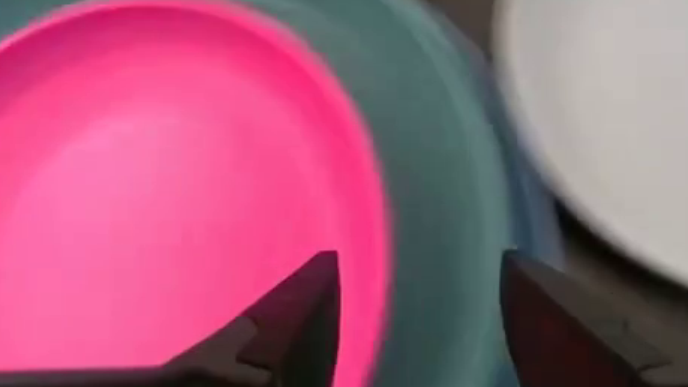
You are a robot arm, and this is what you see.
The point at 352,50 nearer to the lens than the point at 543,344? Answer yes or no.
no
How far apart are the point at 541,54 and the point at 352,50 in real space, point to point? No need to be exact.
Close to 7 centimeters.
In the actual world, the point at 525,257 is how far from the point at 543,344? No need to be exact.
Roughly 2 centimeters in a straight line.
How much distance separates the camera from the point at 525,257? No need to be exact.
Its depth is about 10 centimeters.
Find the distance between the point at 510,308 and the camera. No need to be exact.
I'd estimate 10 centimeters.
